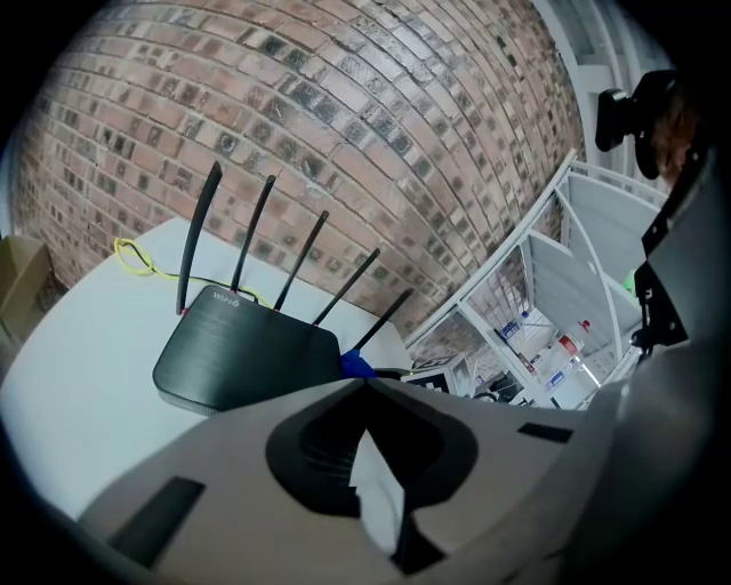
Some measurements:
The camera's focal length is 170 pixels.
camera-to-surface at 321,338 distance (centimeters) = 30.8
z offset the surface at 354,227 from the surface at 345,131 (centimeters) = 14.4
further back: the router @ 247,350 or the surface at 262,392 = router @ 247,350
distance camera to the surface at 457,176 (centimeters) = 43.1
